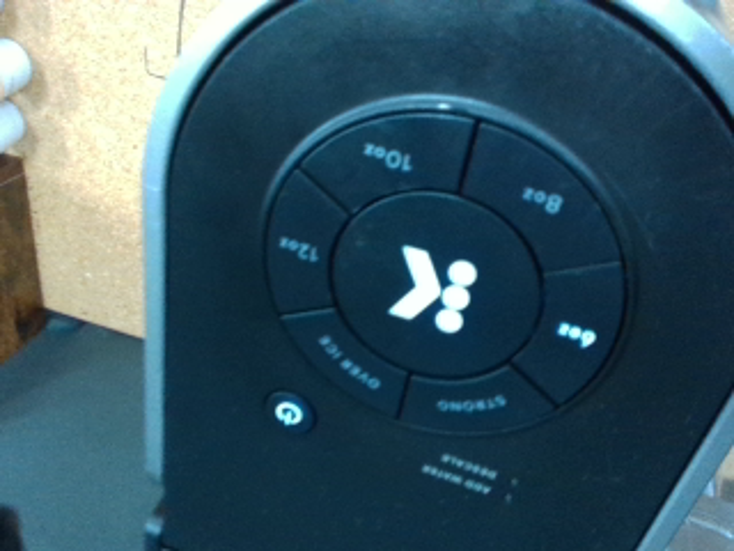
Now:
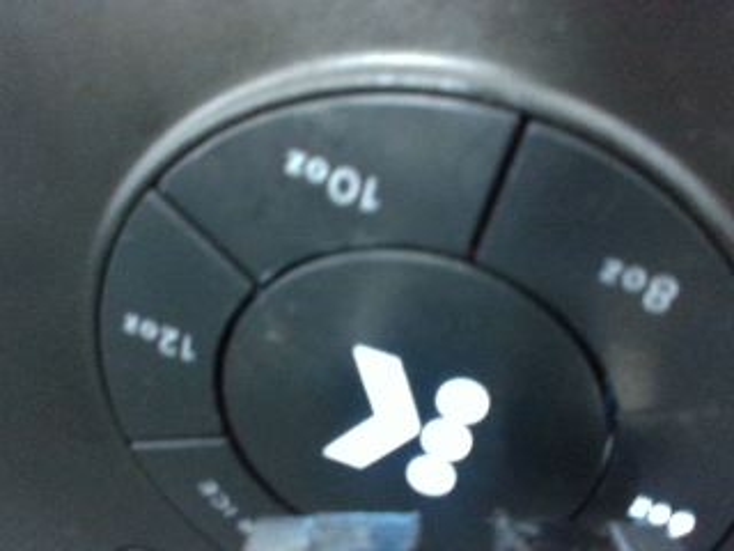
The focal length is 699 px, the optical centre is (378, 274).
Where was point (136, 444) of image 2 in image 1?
[283, 316]
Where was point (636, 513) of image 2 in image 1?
[562, 332]
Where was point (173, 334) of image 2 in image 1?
[306, 246]
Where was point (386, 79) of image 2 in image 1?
[411, 106]
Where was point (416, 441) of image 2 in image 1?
[439, 300]
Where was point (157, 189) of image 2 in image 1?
[299, 167]
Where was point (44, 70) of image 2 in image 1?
[243, 110]
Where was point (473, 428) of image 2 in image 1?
[469, 289]
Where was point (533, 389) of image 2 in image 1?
[498, 262]
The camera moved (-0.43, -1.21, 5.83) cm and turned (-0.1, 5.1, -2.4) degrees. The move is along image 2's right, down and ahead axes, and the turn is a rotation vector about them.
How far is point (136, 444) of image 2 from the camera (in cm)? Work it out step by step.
Same point in image 1: (283, 316)
Lens distortion: small
With the camera's turn undone = (283, 316) rotated by (0.1, -5.1, 2.4) degrees = (217, 310)
Shift in y = 310 − 444 = -134 px
Pixels from centre = 310 − 274 = 36 px
Depth = (focal length × move down − pixels from centre × move ahead) ÷ shift = (699 × (-1.21) − 36 × 5.83) ÷ (-134) = (-845.79 − 209.88) ÷ (-134) = -1055.67 ÷ (-134) = 7.9 cm
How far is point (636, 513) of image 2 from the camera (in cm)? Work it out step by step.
Same point in image 1: (562, 332)
Lens distortion: small
With the camera's turn undone = (562, 332) rotated by (0.1, -5.1, 2.4) degrees = (494, 336)
Shift in y = 336 − 513 = -177 px
Pixels from centre = 336 − 274 = 62 px
Depth = (focal length × move down − pixels from centre × move ahead) ÷ shift = (699 × (-1.21) − 62 × 5.83) ÷ (-177) = (-845.79 − 361.46) ÷ (-177) = -1207.25 ÷ (-177) = 6.8 cm
